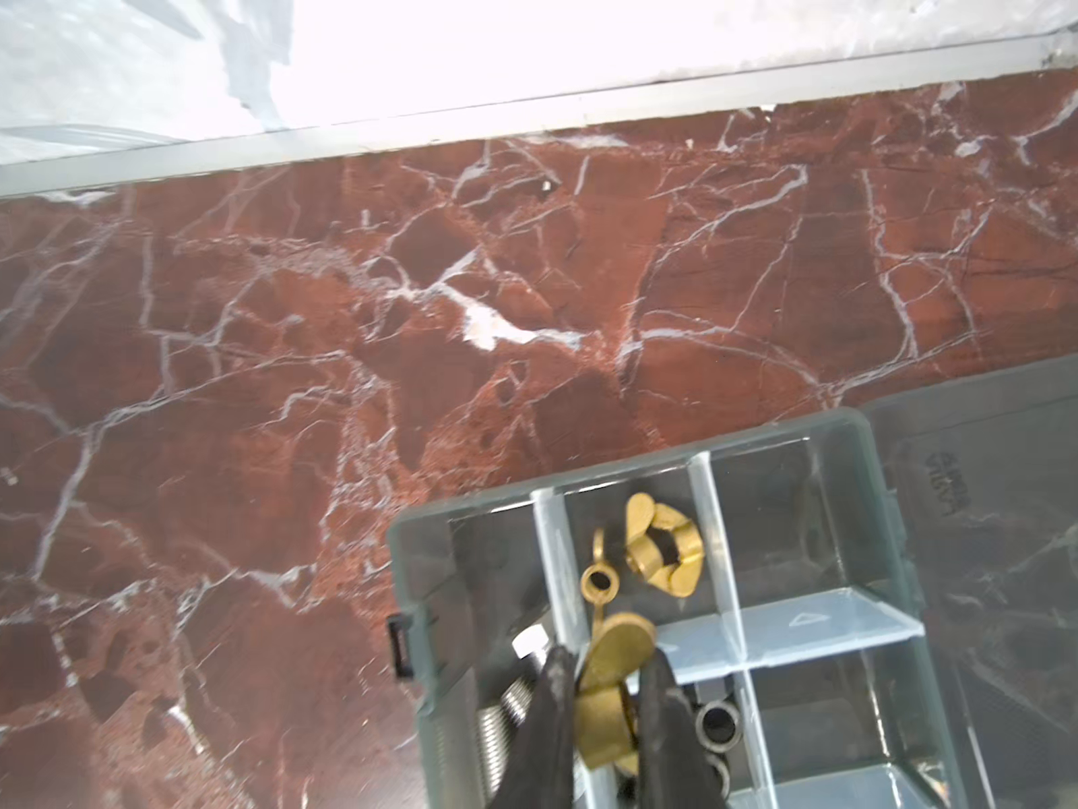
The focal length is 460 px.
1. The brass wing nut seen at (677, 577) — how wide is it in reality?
39 mm
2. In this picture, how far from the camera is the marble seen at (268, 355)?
251 mm
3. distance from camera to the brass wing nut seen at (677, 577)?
210 mm
